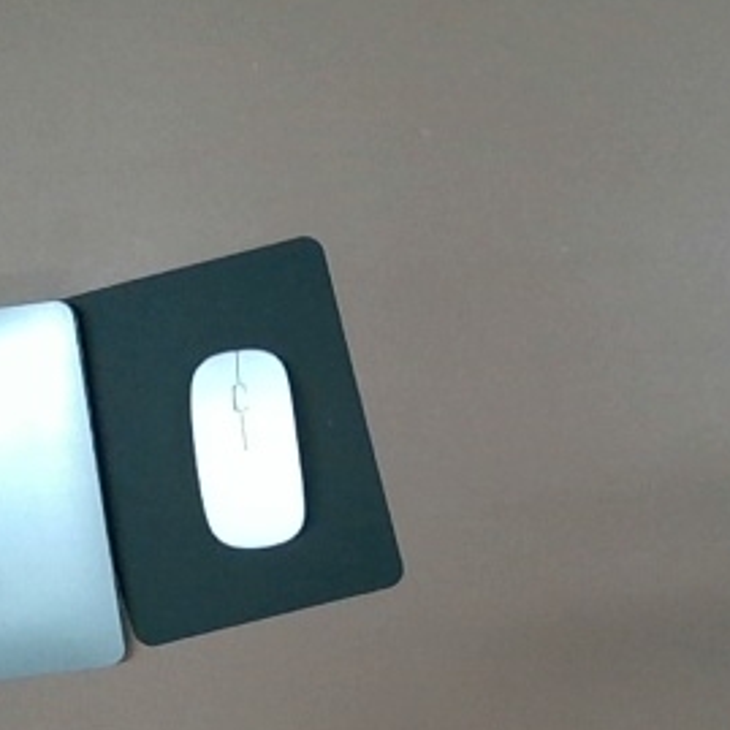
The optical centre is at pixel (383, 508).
Q1. How is the white mouse positioned relative to the camera? Give its x, y, z in centimetres, where the axes are x right, y up, z forward.
A1. (-7.8, 5.3, 59.4)

